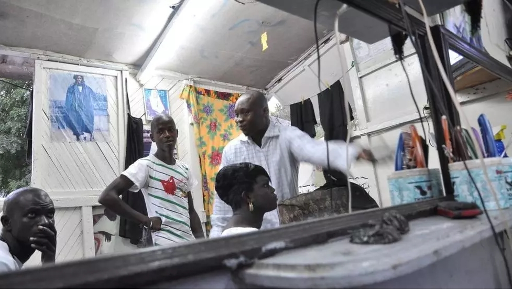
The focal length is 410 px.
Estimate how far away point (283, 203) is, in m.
1.705
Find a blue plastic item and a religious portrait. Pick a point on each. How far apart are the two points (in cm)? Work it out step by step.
Blue plastic item: pixel (487, 137), depth ≈ 115.2 cm
Religious portrait: pixel (78, 107), depth ≈ 291.5 cm
Difference in the image plane ≈ 191.6 cm
Depth difference = 291.5 − 115.2 = 176.3 cm
Distance = √(difference in the image plane² + depth difference²) = √(191.6² + 176.3²) = 260.4 cm
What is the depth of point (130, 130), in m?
3.038
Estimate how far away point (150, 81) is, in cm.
326.8
